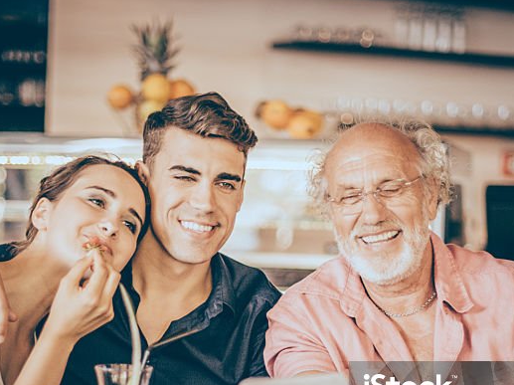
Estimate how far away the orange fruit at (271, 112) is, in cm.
359.2
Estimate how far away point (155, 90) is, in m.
3.20
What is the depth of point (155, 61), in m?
3.38
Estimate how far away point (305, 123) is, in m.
3.52
